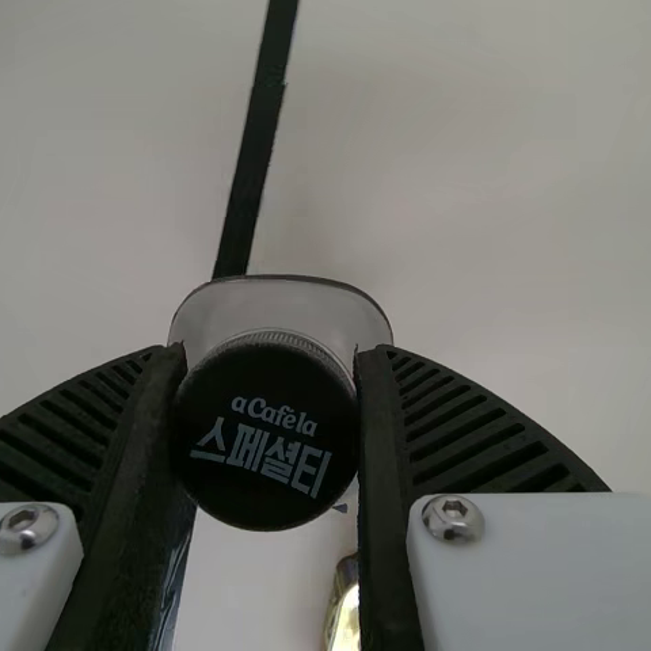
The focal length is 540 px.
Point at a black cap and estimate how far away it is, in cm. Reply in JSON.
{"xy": [267, 421], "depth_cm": 9.8}
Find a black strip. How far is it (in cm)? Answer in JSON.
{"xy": [270, 77], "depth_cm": 31.3}
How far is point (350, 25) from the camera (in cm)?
31.4
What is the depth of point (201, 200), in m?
0.31
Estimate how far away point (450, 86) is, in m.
0.31
